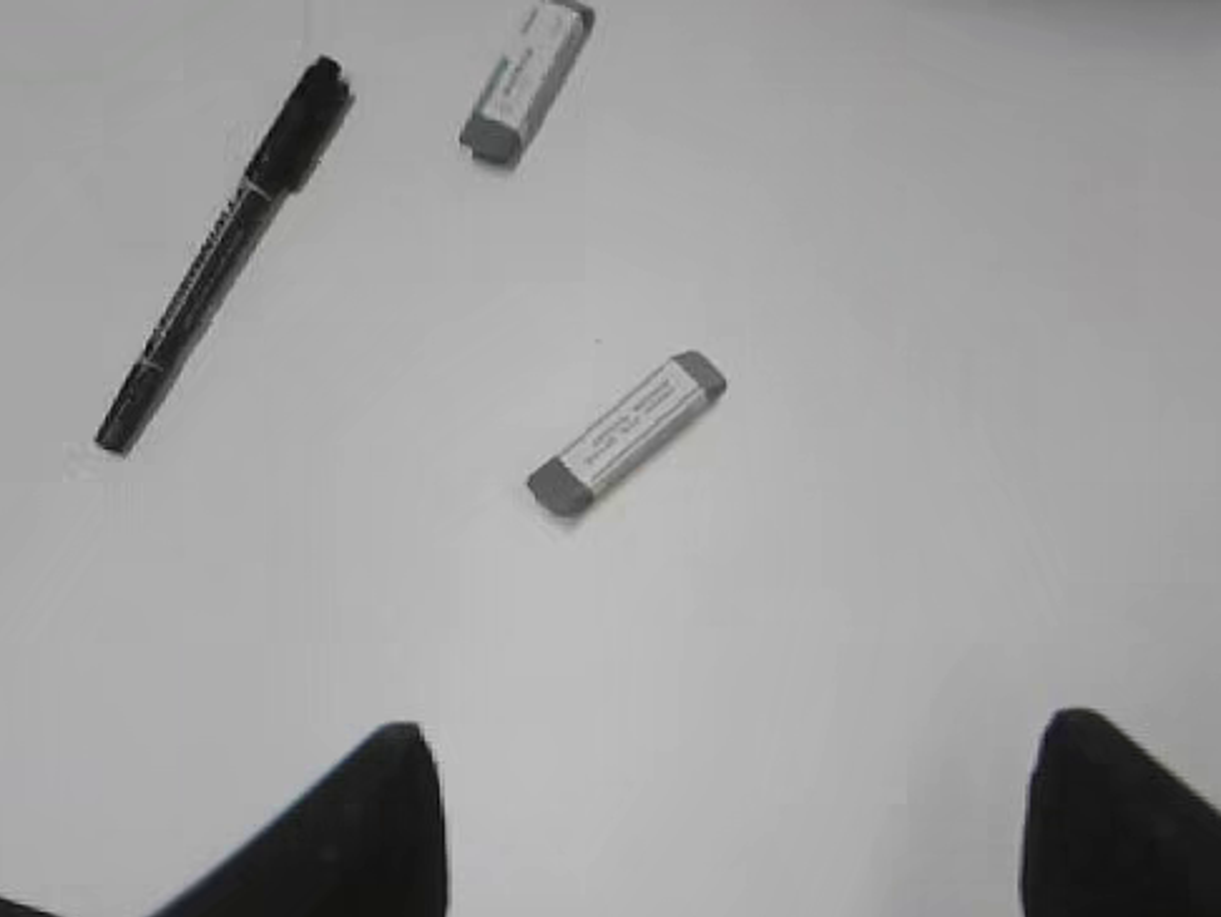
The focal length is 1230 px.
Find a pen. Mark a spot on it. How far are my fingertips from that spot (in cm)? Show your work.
Where the fingertips would meet: at (739, 815), depth ≈ 12.1 cm
Pen: at (219, 249), depth ≈ 37.0 cm
Ahead = object depth - fingertip depth = 37.0 - 12.1 = 24.9 cm
Right of the fingertips ≈ -15.7 cm
Down from the fingertips ≈ -11.7 cm
Straight-line distance = √(ahead² + right² + down²) = √(24.9² + (-15.7)² + (-11.7)²) = 31.7 cm
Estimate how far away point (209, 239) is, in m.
0.370
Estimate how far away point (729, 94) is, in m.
0.388
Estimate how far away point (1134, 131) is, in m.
0.380
